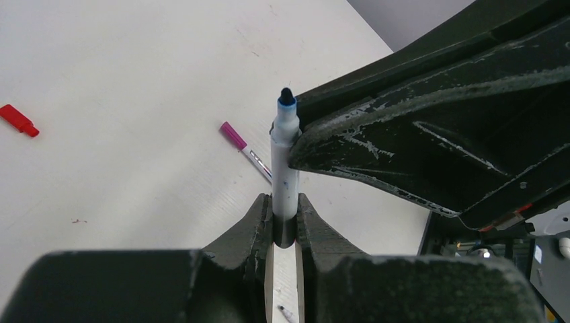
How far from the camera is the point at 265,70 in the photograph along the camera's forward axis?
0.44 meters

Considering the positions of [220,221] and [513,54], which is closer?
[513,54]

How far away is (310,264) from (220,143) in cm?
32.3

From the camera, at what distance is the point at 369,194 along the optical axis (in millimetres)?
472

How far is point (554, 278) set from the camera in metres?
0.65

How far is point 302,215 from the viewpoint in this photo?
4.39 inches

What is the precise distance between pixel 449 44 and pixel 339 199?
37.4 cm

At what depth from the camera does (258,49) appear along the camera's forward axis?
44.8 cm

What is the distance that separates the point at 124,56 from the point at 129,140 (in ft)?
0.35

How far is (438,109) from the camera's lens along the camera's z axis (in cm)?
7.3

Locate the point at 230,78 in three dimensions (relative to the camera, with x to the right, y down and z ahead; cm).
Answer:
(-8.1, -12.0, 40.8)

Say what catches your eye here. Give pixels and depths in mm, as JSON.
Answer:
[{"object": "red cap", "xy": [18, 120], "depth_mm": 269}]

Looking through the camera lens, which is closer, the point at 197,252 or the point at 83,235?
the point at 197,252

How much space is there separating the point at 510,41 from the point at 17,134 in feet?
1.22

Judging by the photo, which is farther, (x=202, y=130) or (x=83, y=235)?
(x=202, y=130)

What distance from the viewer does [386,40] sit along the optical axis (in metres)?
0.67

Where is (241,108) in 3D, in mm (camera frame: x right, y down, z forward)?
(-65, -78, 402)

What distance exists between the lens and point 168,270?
0.03 m
